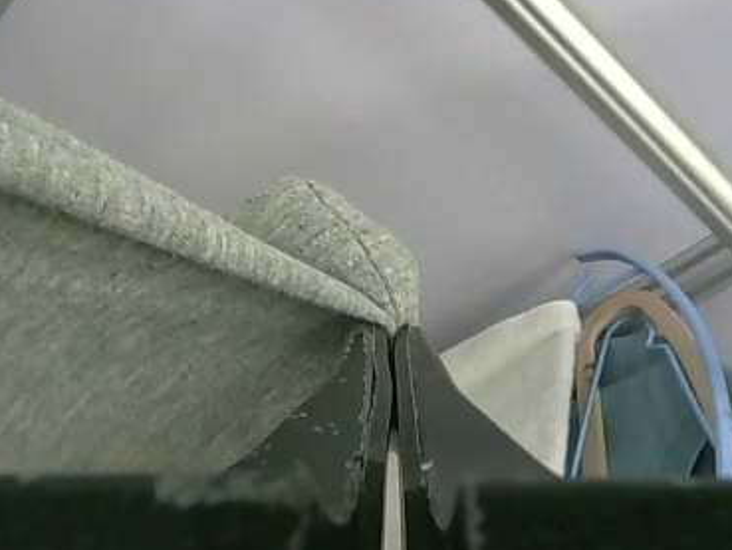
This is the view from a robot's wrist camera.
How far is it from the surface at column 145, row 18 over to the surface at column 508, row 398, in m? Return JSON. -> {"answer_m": 0.331}
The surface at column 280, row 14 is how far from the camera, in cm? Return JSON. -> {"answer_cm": 45.7}
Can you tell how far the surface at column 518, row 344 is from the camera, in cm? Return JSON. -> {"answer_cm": 54.5}
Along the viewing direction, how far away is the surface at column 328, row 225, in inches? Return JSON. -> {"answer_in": 5.8}
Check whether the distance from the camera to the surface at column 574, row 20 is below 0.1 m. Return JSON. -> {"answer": false}
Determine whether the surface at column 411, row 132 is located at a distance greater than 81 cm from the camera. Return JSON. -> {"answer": false}
